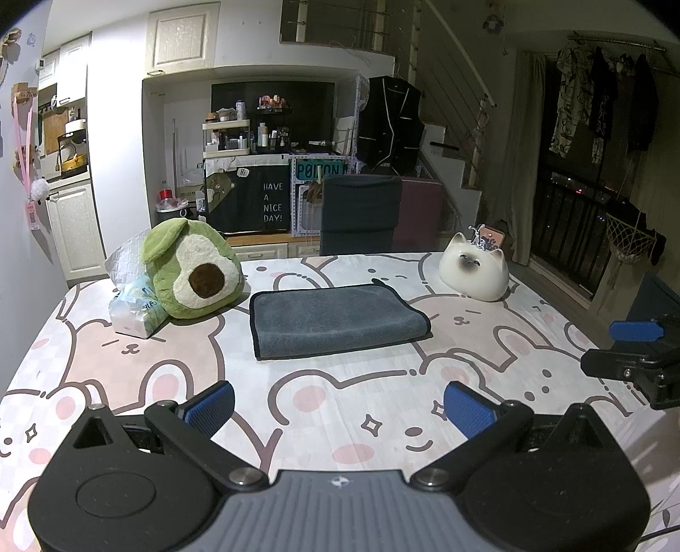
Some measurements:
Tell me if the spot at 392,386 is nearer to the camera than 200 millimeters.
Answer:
No.
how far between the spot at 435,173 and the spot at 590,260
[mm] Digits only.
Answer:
1629
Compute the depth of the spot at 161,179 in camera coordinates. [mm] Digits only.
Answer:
1982
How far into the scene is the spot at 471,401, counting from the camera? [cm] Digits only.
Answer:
11.5
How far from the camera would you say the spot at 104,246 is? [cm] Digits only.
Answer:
184.3
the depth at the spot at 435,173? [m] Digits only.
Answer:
2.210
